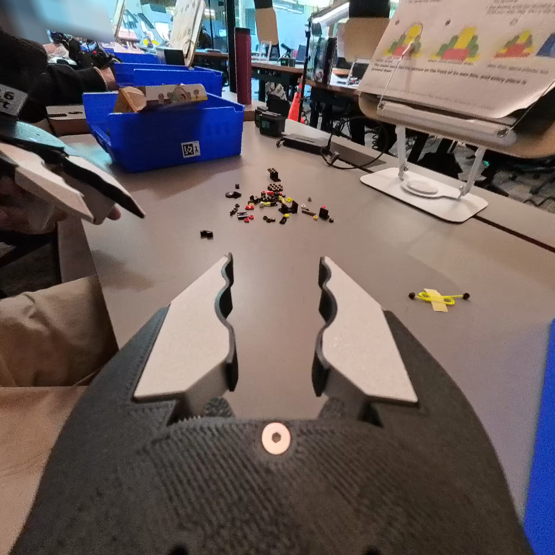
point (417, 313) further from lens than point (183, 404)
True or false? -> True.
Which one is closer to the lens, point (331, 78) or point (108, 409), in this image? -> point (108, 409)
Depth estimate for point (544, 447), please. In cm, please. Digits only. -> 16.7
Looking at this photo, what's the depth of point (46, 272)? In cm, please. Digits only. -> 118.3
